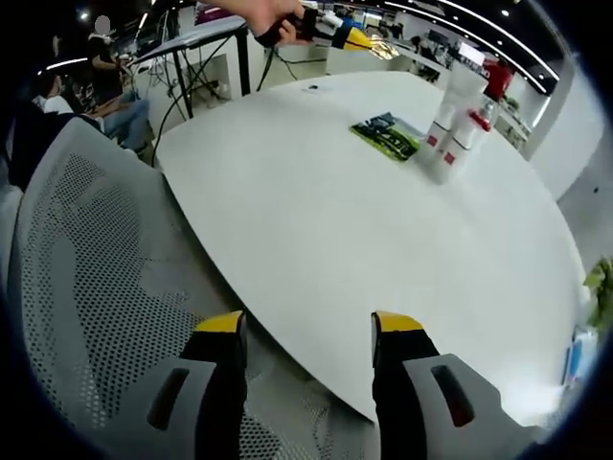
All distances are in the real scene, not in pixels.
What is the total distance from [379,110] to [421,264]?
35.6cm

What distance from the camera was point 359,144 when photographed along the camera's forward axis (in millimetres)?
302

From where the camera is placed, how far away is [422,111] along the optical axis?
43.9 cm

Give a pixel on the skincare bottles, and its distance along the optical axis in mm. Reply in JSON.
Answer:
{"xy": [451, 125], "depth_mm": 211}

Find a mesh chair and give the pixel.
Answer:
(77, 278)

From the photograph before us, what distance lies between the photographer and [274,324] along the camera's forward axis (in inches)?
6.38

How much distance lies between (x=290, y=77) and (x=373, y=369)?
3103 millimetres

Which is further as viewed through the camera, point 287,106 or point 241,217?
point 287,106

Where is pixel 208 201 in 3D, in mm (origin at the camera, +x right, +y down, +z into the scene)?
(-120, -29, 221)

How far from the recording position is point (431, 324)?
168 mm

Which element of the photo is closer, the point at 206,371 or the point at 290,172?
the point at 206,371

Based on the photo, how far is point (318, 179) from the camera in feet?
0.825

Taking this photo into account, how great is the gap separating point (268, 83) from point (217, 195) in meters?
2.625

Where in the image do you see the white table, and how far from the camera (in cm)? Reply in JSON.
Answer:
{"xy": [316, 230], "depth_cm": 21.4}

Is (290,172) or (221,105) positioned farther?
(221,105)

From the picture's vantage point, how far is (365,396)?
0.131m

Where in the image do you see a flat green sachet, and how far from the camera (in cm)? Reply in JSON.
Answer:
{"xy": [387, 134], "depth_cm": 32.4}

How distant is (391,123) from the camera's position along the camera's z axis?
0.352 meters

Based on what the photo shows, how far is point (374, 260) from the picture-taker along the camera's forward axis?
202mm

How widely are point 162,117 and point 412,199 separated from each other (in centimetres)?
183.3

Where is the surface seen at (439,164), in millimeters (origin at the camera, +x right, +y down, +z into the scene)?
(199, -95, 253)
